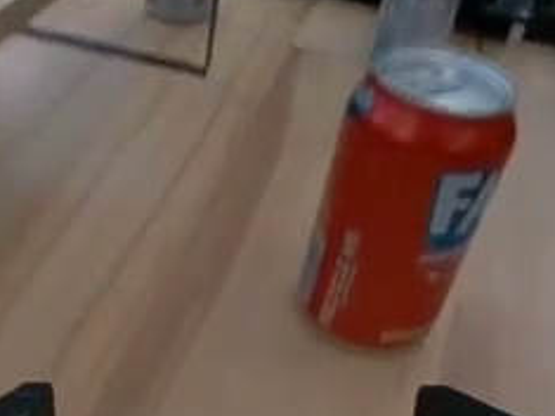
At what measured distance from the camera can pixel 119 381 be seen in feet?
1.022

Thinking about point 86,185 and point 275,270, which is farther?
point 86,185

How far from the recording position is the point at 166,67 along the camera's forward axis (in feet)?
1.833

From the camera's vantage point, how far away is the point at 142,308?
35.0cm

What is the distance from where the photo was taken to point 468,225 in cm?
32.2

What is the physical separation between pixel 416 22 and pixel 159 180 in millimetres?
231

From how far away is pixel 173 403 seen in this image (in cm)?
30.8

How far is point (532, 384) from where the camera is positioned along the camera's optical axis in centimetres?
35.7

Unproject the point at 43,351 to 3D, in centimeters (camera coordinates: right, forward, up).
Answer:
(-10.1, 31.7, -6.2)

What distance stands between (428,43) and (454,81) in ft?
0.917

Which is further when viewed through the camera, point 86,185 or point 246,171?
point 246,171

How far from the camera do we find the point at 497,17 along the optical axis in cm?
69.8

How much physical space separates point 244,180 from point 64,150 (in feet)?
0.356

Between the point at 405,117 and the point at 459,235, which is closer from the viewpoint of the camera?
the point at 405,117

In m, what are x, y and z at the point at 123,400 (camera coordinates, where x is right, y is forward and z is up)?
(-0.063, 0.304, -0.079)

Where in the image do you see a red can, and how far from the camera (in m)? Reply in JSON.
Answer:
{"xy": [407, 202], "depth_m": 0.306}

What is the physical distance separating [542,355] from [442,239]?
100 mm

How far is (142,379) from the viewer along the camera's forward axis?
0.314m
